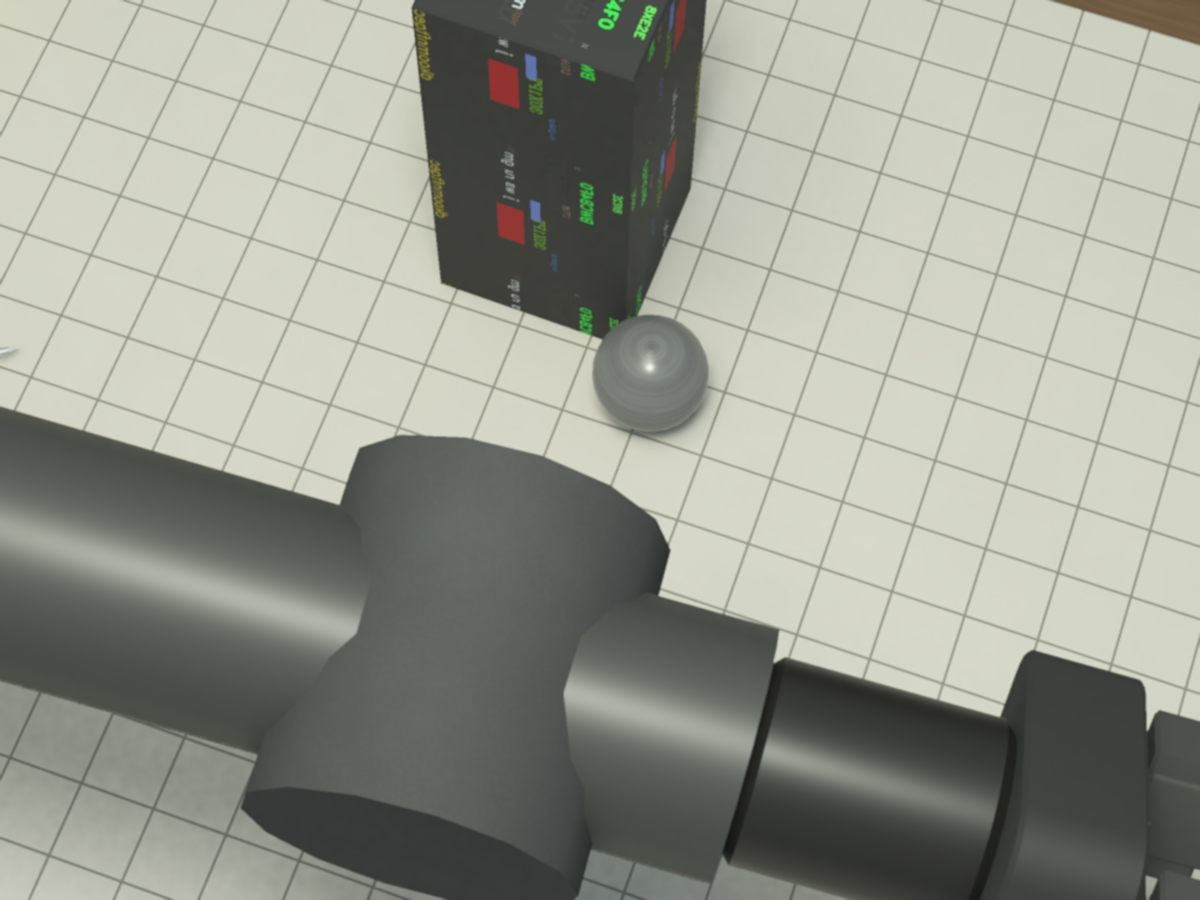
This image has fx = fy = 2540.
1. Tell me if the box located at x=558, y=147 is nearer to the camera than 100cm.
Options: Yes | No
Yes
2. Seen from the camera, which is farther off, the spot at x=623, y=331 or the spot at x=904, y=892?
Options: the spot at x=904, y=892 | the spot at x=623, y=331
the spot at x=623, y=331
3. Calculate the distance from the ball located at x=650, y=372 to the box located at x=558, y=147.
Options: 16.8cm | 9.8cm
9.8cm
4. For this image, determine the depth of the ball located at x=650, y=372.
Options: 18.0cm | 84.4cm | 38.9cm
84.4cm
